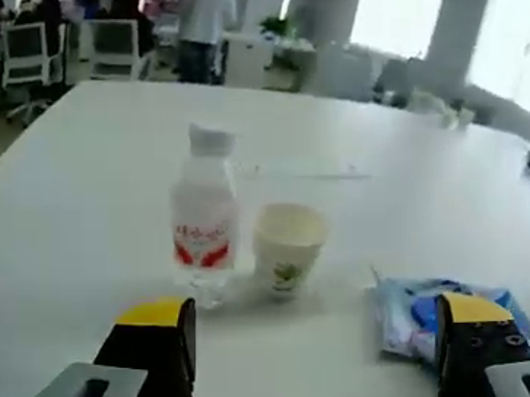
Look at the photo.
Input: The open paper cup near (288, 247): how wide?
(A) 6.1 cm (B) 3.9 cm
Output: (A)
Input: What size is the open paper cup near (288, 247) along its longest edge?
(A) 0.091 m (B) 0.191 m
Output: (A)
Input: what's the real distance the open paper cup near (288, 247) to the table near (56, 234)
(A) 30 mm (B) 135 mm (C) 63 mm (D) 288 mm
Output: (D)
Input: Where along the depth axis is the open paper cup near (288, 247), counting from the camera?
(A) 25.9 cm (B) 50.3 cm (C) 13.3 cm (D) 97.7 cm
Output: (A)
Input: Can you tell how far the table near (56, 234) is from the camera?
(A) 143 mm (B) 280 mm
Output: (B)
